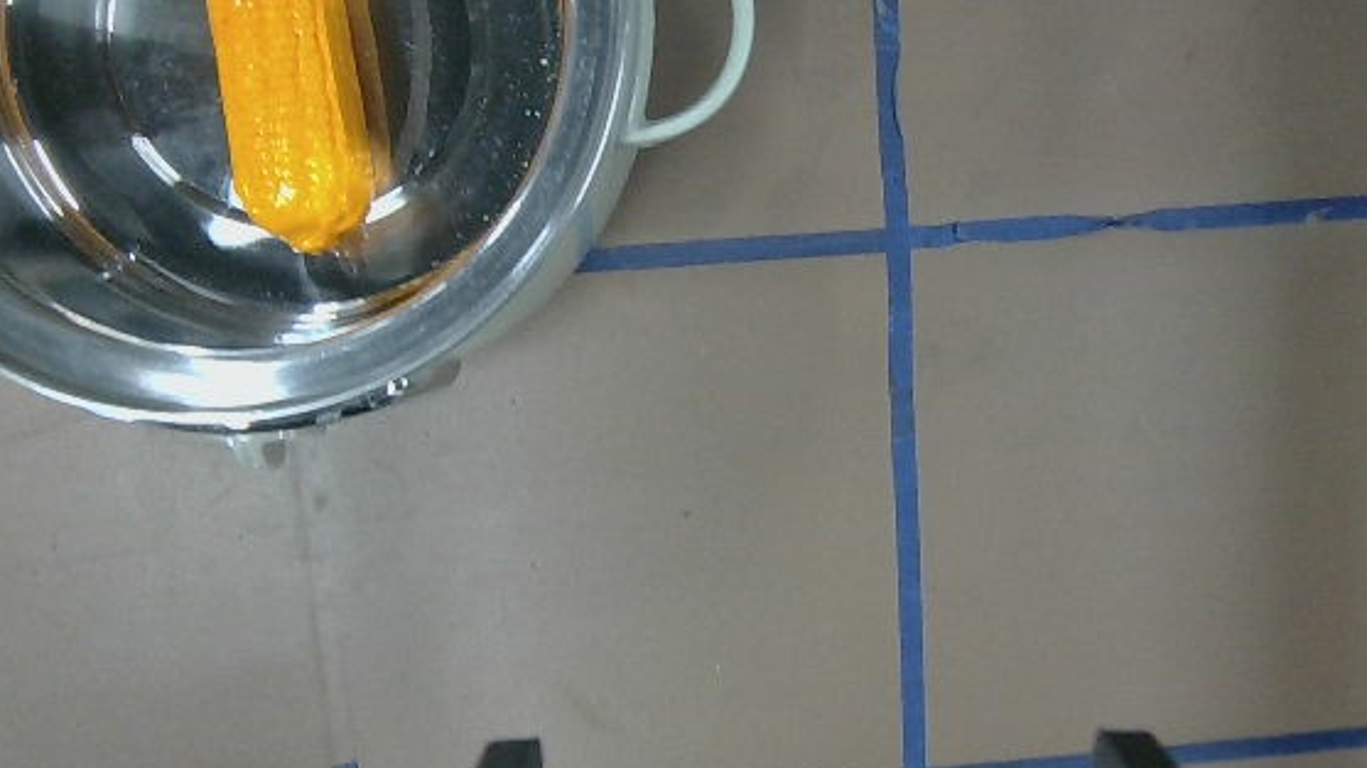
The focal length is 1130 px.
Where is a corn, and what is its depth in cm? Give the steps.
Pixel: (300, 155)
Edges: (213, 46), (349, 25)
Size in the image = sqrt((349 - 213)**2 + (46 - 25)**2) = 138 px
Actual size ~ 4.2 cm
Depth = focal length * actual size / size in the image = 1130 * 4.2 / 138 = 34.4 cm
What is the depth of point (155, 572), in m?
0.463
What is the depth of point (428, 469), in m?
0.464
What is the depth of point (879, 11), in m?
0.450
